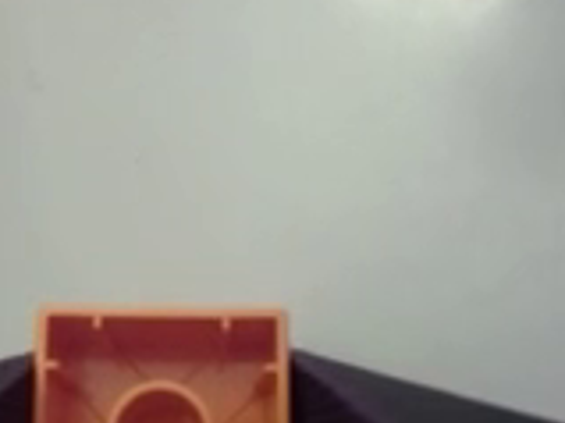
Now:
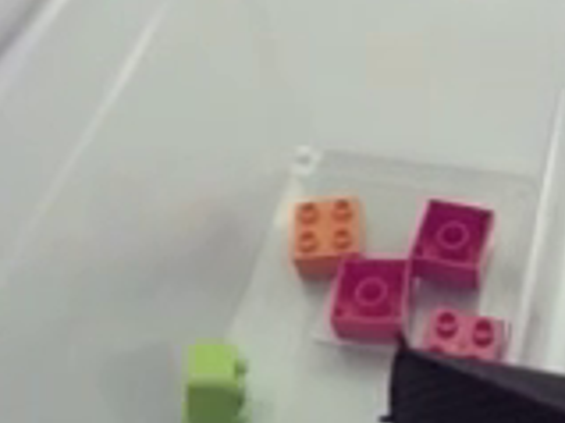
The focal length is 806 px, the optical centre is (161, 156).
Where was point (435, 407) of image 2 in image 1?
on the gripper
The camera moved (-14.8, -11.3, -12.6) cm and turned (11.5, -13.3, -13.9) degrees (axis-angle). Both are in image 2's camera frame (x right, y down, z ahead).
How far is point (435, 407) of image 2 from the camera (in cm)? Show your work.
Same point in image 1: it moves with the camera, so can't triangulate
Depth by eye ≈ 9.7 cm
